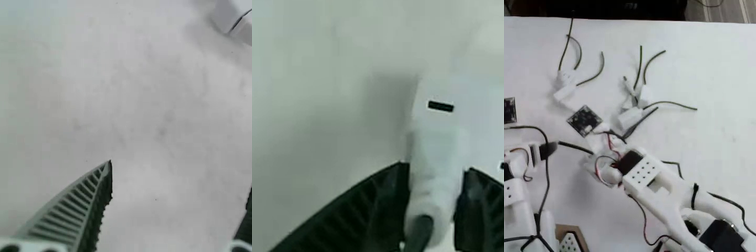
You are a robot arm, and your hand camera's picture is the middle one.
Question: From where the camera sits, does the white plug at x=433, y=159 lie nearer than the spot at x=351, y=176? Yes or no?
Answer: Yes

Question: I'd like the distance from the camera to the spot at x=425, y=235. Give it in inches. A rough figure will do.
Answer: About 5 in

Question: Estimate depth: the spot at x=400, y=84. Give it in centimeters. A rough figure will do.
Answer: About 17 cm

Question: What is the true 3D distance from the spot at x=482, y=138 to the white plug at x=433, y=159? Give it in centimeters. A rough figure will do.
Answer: About 2 cm

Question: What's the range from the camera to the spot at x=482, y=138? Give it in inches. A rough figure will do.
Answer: About 6 in

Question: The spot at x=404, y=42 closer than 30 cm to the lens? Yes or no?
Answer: Yes

